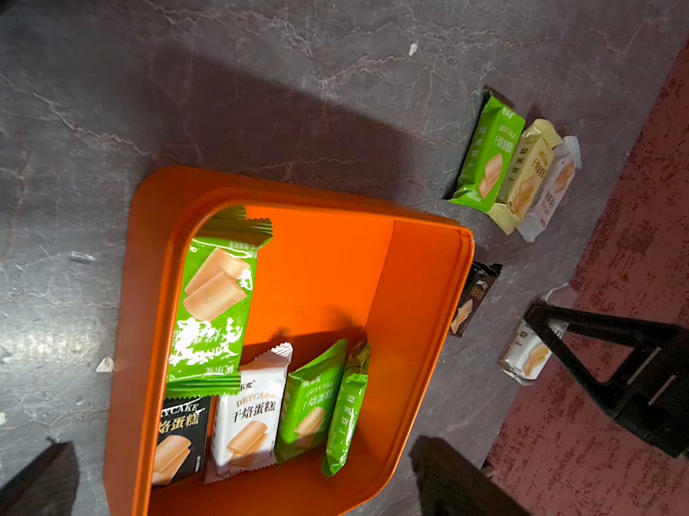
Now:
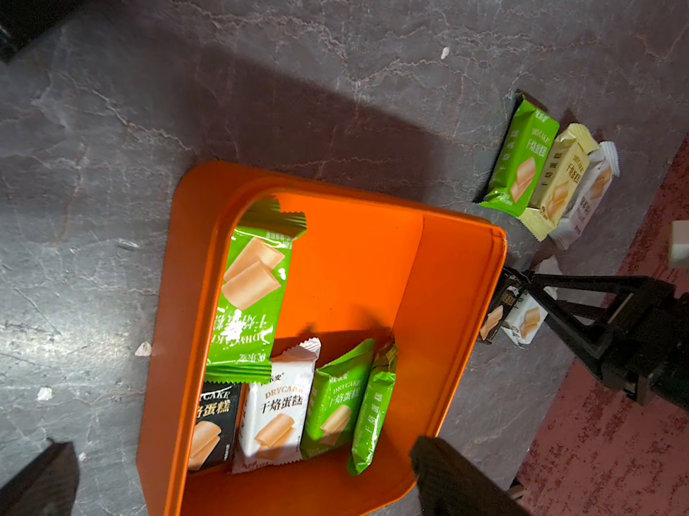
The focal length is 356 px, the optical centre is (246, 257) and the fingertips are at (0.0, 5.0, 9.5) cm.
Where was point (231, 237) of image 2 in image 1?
[190, 249]
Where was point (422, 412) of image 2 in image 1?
[396, 408]
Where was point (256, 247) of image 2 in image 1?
[219, 258]
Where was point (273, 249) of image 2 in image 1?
[236, 259]
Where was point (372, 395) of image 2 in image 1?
[345, 397]
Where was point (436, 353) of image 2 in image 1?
[409, 350]
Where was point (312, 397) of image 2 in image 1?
[285, 401]
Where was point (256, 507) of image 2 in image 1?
out of view
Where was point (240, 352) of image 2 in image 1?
[207, 365]
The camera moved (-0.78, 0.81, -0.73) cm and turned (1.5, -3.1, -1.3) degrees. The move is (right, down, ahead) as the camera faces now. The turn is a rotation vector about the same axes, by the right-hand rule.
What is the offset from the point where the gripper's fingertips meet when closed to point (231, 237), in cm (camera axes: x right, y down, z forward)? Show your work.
Same point in image 1: (190, 249)
Lens distortion: small
Without the rotation = (190, 249) rotated by (-1.5, 3.1, 1.3) degrees = (210, 257)
Disparity in x = 210 - 231 = -21 px
Pixels from centre = 210 - 246 = -36 px
Depth = (focal length * move right - pixels from centre * move ahead) / disparity = (356 * (-0.78) - (-36) * (-0.73)) / (-21) = (-277.68 - 26.28) / (-21) = -303.96 / (-21) = 14.5 cm
Right of the camera = (x - centre x) * depth / focal length = (231 - 246) * 14.5 / 356 = -0.6 cm
Down from the camera = (y - centre y) * depth / focal length = (237 - 257) * 14.5 / 356 = -0.8 cm
From the fingertips = (right, down, depth) - fingertips = (-0.6, -0.8, 14.5) - (0.0, 5.0, 9.5) = (-0.6, -5.8, 5.0) cm
Would closing now pinch that exact spot? no
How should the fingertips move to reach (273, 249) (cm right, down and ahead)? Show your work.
Same point in image 1: (236, 259)
Lens distortion: small
Without the rotation = (236, 259) rotated by (-1.5, 3.1, 1.3) degrees = (255, 268)
Disparity in y = 268 - 249 = 19 px
Pixels from centre = 268 - 257 = 11 px
Depth = (focal length * move down - pixels from centre * move ahead) / disparity = (356 * 0.81 - 11 * (-0.73)) / 19 = (288.36 - (-8.03)) / 19 = 296.39 / 19 = 15.6 cm
Right of the camera = (x - centre x) * depth / focal length = (273 - 246) * 15.6 / 356 = 1.2 cm
Down from the camera = (y - centre y) * depth / focal length = (249 - 257) * 15.6 / 356 = -0.4 cm
From the fingertips = (right, down, depth) - fingertips = (1.2, -0.4, 15.6) - (0.0, 5.0, 9.5) = (1.2, -5.4, 6.1) cm
Would closing now pinch that exact spot? no
